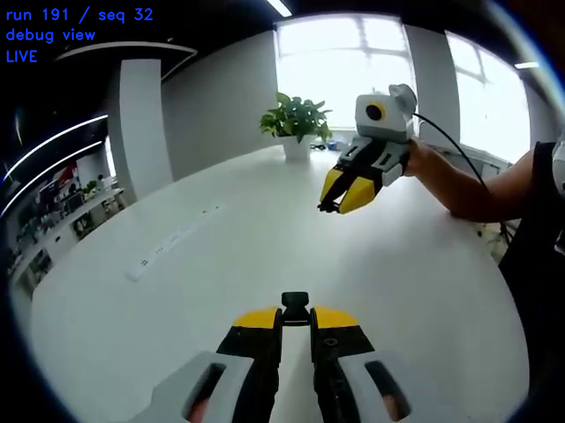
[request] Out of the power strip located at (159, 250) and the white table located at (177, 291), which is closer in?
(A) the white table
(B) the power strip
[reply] A
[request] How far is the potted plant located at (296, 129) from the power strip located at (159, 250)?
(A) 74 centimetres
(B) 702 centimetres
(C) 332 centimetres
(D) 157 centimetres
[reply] A
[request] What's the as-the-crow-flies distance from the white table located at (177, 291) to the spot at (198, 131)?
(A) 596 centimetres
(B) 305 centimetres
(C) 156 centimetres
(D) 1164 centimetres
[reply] B
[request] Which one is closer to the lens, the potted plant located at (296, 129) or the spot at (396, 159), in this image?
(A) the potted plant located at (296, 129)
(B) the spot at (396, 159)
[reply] B
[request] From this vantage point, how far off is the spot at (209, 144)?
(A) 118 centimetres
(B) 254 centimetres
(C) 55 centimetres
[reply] B
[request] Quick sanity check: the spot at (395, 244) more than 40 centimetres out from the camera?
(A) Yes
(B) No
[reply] B
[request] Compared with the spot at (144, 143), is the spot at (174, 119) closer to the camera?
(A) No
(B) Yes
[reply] A
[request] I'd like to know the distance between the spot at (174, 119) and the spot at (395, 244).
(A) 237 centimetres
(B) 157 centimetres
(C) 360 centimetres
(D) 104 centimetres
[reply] C
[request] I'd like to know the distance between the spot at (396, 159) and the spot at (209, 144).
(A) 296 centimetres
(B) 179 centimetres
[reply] A
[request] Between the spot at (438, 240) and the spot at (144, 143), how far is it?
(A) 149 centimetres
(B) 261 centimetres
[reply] B
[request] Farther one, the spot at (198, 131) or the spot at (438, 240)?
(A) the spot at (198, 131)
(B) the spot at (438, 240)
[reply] A
